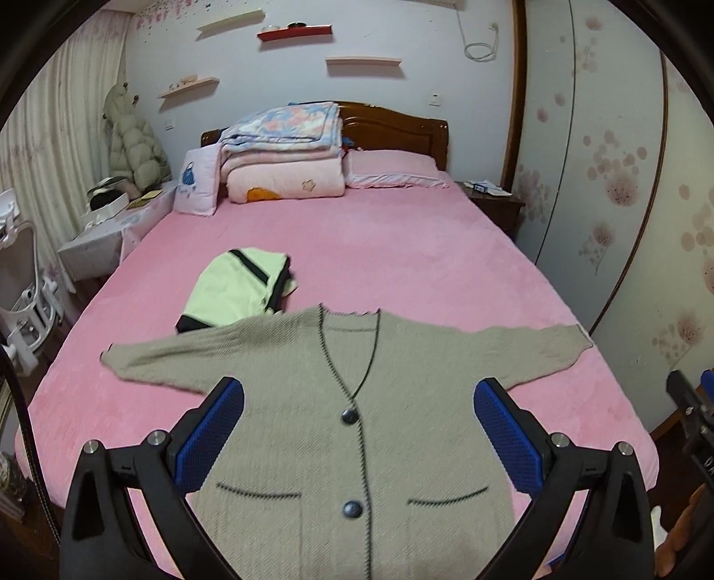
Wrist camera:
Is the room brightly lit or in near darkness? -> Brightly lit
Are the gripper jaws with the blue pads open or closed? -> Open
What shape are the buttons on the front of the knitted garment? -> Round
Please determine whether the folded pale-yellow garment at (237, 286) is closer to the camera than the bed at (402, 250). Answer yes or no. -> Yes.
